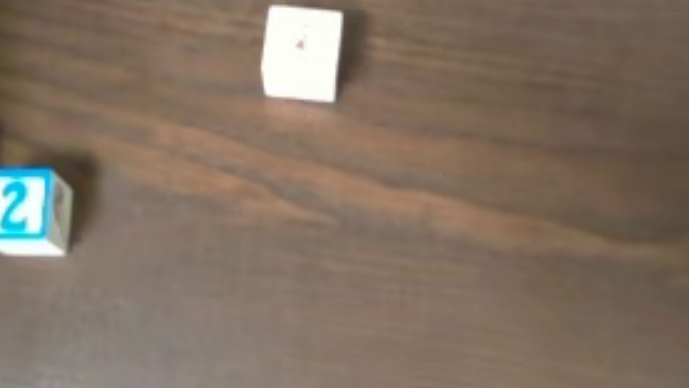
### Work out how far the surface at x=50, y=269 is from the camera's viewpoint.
about 335 mm

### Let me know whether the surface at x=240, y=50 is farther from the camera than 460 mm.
nope

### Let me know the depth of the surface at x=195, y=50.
about 364 mm

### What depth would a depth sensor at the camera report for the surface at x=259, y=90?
about 360 mm

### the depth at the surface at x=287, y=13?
about 337 mm

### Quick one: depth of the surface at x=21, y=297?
about 331 mm

